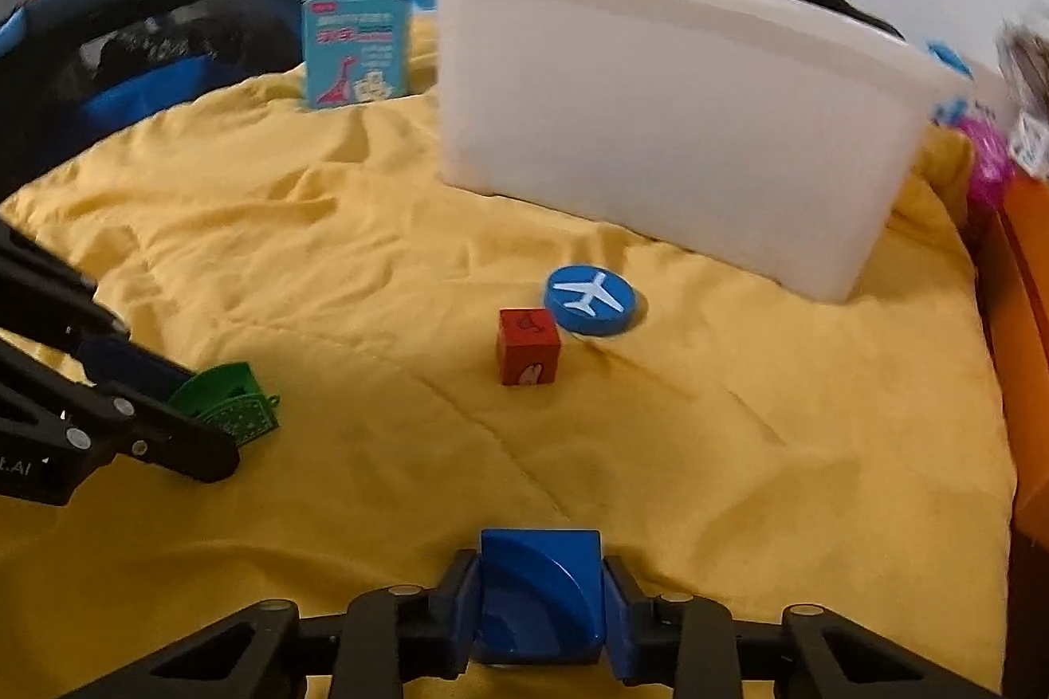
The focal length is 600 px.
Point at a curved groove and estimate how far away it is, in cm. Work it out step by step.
Pixel: (539, 591)
Endpoints: (535, 655), (541, 551)
Apparent span = √((541 - 535)² + (655 - 551)²) = 104 px
Real span ≈ 2.3 cm
Depth = focal length × real span / apparent span = 600 × 2.3 / 104 = 13.3 cm
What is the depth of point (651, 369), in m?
0.21
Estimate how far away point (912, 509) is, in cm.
17.7
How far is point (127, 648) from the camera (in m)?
0.13
